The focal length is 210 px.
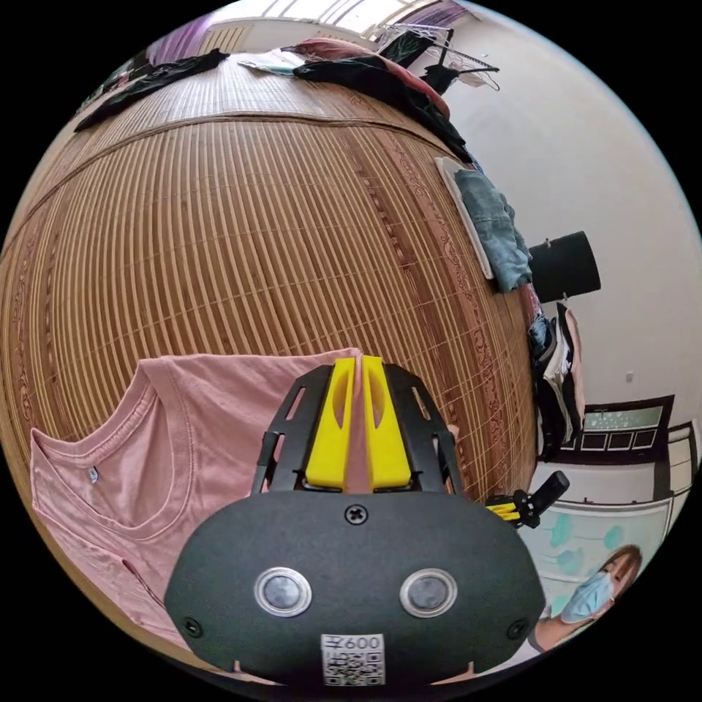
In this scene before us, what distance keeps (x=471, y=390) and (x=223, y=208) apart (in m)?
0.707

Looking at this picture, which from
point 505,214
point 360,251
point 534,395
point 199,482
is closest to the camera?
point 199,482

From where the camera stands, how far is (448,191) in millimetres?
553

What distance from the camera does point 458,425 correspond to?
0.491 metres

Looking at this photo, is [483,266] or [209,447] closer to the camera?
[209,447]

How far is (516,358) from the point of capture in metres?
0.735

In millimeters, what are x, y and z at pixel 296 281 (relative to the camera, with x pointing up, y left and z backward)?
(130, 102, -330)

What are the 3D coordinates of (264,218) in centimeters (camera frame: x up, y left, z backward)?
(25.4, 16.7, -30.3)

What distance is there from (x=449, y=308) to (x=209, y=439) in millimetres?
569

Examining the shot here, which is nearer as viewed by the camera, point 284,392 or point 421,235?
point 284,392

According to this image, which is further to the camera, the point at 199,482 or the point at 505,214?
the point at 505,214

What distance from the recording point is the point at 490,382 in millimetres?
565

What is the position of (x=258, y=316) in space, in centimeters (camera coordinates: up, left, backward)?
(6.4, 15.3, -29.9)

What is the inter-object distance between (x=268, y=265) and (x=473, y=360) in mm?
546

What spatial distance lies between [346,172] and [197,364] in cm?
52.4

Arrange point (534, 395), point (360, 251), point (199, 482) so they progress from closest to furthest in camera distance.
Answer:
point (199, 482), point (360, 251), point (534, 395)

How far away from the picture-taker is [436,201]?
502 millimetres

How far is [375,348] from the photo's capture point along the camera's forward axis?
39.1 centimetres

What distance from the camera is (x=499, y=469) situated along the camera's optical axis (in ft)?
2.005

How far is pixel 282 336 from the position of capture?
31.6cm

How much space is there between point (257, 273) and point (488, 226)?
752 millimetres

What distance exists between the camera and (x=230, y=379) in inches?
10.27

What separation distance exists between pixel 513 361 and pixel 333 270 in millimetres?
792
